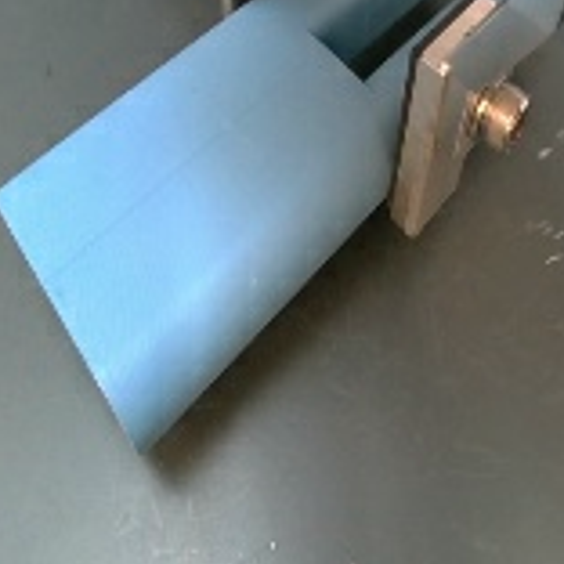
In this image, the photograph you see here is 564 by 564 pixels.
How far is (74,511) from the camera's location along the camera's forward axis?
12.2 centimetres

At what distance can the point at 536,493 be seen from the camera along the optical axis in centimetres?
12.2

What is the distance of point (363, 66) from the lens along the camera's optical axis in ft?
0.53

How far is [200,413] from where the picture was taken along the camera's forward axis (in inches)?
5.11

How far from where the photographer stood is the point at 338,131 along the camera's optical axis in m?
0.12

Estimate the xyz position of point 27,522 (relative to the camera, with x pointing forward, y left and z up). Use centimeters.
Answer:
(12.1, 5.3, -3.7)

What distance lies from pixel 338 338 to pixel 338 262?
0.02 metres

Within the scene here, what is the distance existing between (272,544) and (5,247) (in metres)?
0.09

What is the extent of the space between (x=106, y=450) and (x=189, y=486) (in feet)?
0.07

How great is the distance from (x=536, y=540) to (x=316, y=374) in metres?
0.05

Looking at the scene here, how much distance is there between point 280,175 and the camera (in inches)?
4.49

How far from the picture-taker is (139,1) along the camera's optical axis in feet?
0.61

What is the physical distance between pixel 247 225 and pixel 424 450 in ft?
0.18

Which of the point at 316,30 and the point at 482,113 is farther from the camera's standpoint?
the point at 316,30

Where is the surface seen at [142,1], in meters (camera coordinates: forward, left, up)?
(0.188, 0.047, 0.071)

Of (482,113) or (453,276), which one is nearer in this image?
(482,113)

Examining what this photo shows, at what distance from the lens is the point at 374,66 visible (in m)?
0.16

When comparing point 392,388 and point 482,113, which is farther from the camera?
point 392,388

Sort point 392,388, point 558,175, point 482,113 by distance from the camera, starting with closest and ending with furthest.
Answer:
point 482,113 < point 392,388 < point 558,175

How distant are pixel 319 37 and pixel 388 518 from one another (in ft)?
0.28

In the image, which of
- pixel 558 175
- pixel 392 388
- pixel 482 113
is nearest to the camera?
pixel 482 113

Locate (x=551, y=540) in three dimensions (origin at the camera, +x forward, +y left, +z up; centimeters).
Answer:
(11.8, -5.6, -4.0)

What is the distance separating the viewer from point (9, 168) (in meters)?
0.16
